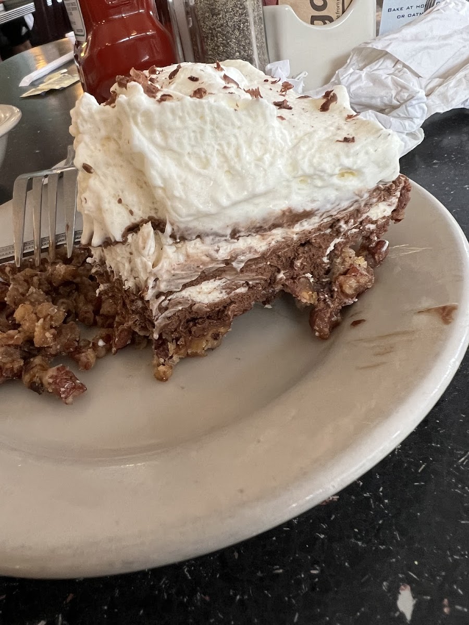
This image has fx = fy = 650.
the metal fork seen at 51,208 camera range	251 mm
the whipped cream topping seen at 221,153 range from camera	177 mm
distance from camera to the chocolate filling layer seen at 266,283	204 mm
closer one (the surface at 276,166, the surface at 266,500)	the surface at 266,500
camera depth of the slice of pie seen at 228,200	177 mm
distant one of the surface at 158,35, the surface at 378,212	the surface at 158,35
